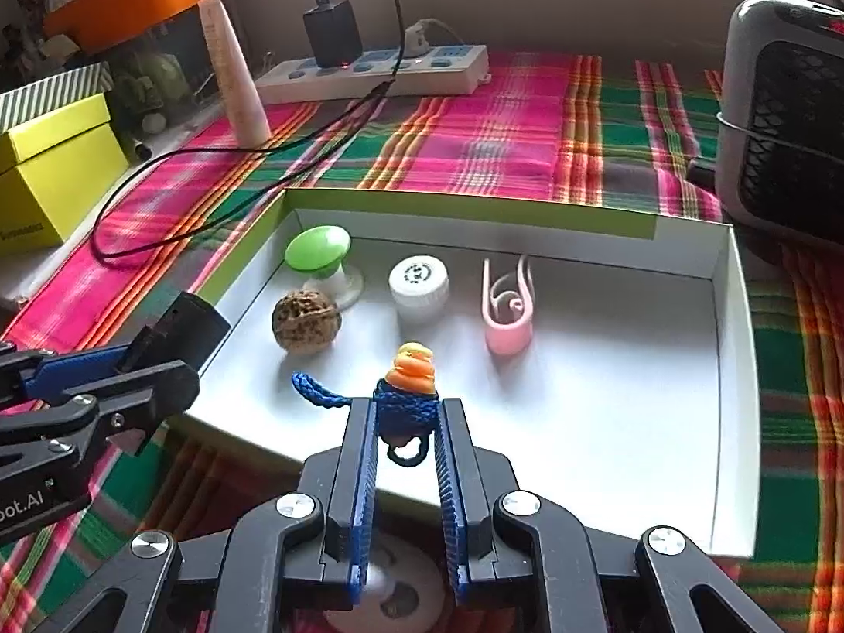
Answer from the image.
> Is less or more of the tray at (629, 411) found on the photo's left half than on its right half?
Less.
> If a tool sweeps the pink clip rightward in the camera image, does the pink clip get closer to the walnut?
No.
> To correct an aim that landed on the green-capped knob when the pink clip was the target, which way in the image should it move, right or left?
Right.
